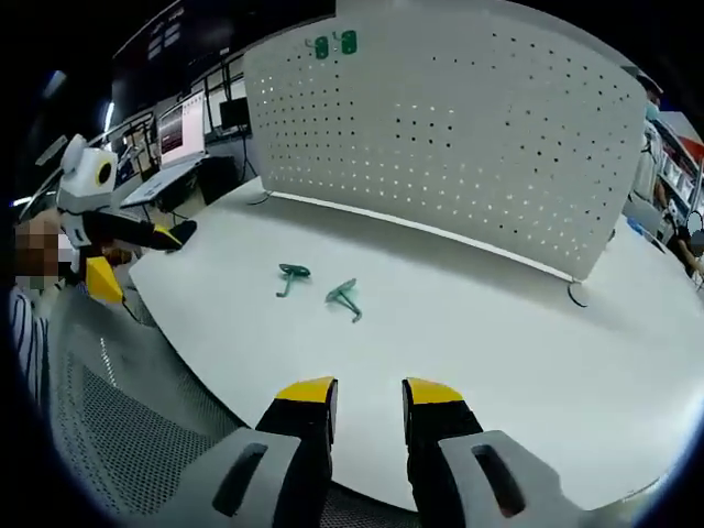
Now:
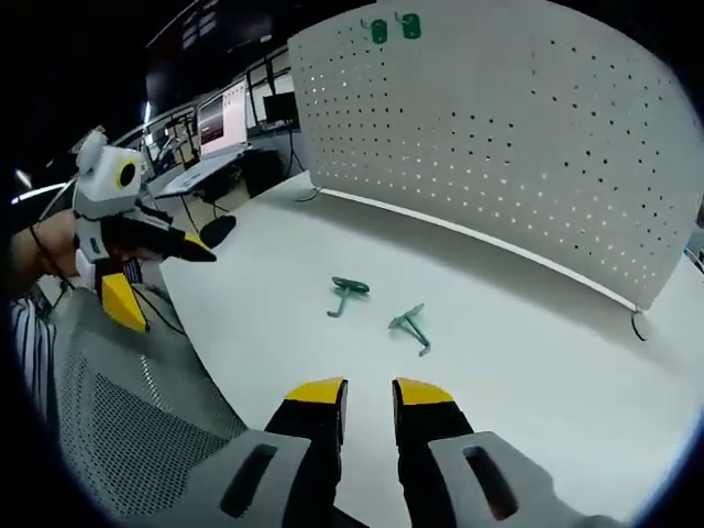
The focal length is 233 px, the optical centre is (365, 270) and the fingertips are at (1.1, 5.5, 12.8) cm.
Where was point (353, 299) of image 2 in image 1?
[297, 282]
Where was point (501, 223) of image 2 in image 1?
[442, 215]
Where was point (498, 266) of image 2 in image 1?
[435, 251]
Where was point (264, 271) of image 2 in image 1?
[223, 265]
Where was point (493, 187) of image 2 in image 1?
[434, 183]
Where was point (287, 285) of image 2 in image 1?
[242, 275]
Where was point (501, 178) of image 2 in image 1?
[441, 175]
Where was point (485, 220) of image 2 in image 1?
[427, 212]
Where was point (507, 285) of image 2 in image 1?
[443, 265]
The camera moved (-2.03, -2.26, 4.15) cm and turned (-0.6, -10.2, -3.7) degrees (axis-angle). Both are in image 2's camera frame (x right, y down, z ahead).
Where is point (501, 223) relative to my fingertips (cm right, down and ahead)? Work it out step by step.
Match in image 1: (442, 215)
Lens distortion: too large to triangulate
Depth by eye ≈ 28.7 cm
Right of the camera ≈ 19.2 cm
Down from the camera ≈ -6.6 cm
From the fingertips = (right, down, depth) - fingertips = (19.2, -6.6, 28.7) - (1.1, 5.5, 12.8) = (18.1, -12.1, 15.9) cm
Would closing now pinch that exact spot? no
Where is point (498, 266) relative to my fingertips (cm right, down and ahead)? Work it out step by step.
Match in image 1: (435, 251)
Lens distortion: too large to triangulate
Depth by eye ≈ 27.9 cm
Right of the camera ≈ 18.0 cm
Down from the camera ≈ -0.5 cm
From the fingertips = (right, down, depth) - fingertips = (18.0, -0.5, 27.9) - (1.1, 5.5, 12.8) = (16.9, -6.0, 15.1) cm
Would closing now pinch that exact spot? no
